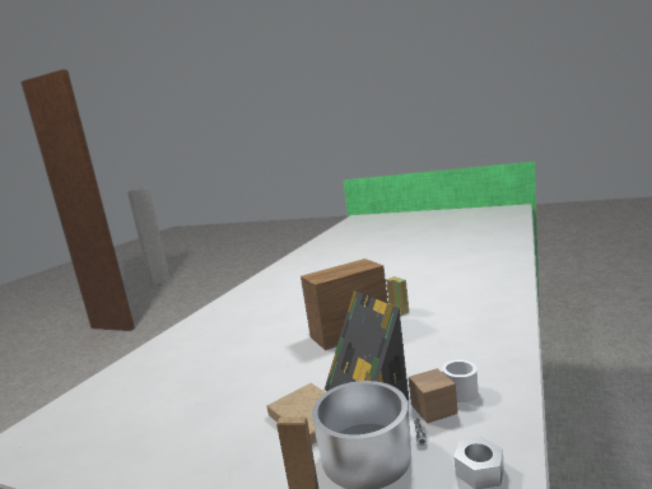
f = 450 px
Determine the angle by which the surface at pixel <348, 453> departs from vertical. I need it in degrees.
1
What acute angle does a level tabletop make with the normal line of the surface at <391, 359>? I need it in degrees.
1
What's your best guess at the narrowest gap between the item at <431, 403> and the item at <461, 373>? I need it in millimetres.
5
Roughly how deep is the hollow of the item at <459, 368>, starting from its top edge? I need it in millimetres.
21
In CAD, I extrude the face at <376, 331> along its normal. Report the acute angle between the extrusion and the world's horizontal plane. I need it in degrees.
29
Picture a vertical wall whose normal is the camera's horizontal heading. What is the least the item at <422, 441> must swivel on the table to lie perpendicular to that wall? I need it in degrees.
4
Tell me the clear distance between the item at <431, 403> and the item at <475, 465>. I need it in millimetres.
50
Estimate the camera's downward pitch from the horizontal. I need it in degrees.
13
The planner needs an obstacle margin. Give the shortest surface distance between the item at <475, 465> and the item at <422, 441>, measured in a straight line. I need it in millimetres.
29
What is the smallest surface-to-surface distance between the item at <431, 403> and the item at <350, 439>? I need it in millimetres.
27
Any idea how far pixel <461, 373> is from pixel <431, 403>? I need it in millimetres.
66
